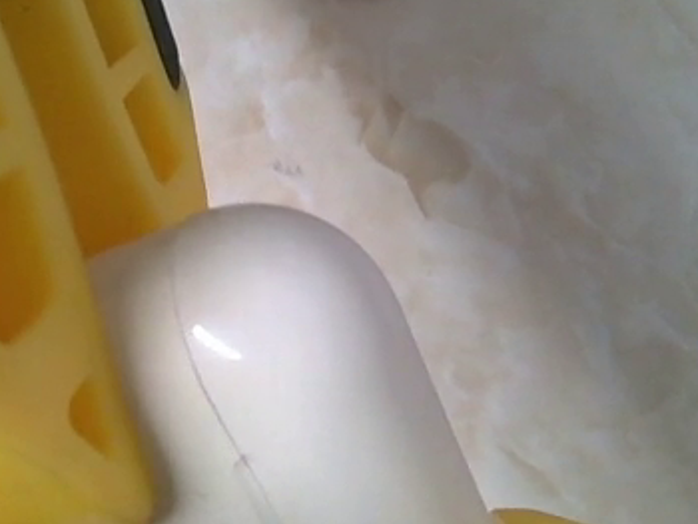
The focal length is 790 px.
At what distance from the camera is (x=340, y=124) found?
0.891 feet

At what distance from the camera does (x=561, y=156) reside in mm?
276

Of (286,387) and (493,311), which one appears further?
(493,311)

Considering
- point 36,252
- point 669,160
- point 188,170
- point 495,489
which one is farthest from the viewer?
point 669,160

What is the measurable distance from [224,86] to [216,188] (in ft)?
0.12

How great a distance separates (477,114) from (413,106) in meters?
0.02

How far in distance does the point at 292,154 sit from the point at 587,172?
101mm

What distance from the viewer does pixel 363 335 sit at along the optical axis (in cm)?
6.5

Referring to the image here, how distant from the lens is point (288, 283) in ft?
0.20

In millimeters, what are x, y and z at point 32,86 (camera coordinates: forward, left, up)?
(67, 28, 16)

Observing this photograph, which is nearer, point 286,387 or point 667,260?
point 286,387

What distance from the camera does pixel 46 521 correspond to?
0.185 feet

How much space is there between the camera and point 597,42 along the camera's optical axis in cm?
28.4

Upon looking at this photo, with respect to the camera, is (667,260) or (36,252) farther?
(667,260)

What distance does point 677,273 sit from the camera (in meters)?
0.27

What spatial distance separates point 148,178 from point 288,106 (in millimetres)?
201

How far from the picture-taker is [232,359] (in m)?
0.06

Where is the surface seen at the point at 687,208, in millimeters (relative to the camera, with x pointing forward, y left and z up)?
(277, -113, 18)

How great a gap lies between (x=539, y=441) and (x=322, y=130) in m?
0.12

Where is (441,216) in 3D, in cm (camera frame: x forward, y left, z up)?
(26.9, -3.1, 1.6)

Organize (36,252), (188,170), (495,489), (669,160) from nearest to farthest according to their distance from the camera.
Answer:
(36,252), (188,170), (495,489), (669,160)

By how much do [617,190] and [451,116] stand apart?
61mm

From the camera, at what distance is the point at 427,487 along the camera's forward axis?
0.231 feet
